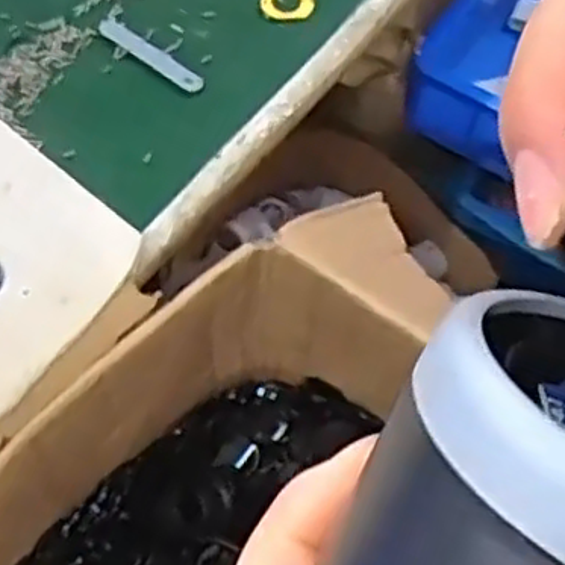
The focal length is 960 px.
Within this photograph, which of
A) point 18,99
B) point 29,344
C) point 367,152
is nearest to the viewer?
point 29,344

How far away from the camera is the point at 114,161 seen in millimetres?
642

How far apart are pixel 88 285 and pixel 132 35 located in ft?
0.699

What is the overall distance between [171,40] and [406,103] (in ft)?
1.586

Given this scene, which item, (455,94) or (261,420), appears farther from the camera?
(455,94)

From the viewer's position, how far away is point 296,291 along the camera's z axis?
2.186 ft

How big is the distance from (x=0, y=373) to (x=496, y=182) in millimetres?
753

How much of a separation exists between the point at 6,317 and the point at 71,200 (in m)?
0.093

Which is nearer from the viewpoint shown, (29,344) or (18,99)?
(29,344)

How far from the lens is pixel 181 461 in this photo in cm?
77.3

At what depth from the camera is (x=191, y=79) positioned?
2.217 feet

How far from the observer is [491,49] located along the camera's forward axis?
123.9cm

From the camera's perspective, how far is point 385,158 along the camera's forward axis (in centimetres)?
118.8

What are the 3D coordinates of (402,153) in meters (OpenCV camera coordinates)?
(0.147, -0.158, 1.179)

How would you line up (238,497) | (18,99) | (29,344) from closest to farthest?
(29,344) < (18,99) < (238,497)

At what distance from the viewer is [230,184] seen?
0.646 metres

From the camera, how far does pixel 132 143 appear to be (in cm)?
64.7

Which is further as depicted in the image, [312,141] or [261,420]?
[312,141]

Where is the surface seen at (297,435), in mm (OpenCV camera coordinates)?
(12, 129, 818)

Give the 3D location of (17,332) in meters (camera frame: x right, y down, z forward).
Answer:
(-0.162, 0.031, 0.578)

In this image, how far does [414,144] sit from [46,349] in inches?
27.31

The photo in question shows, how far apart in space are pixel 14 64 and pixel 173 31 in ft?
0.392

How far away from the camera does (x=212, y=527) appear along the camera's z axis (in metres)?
0.764
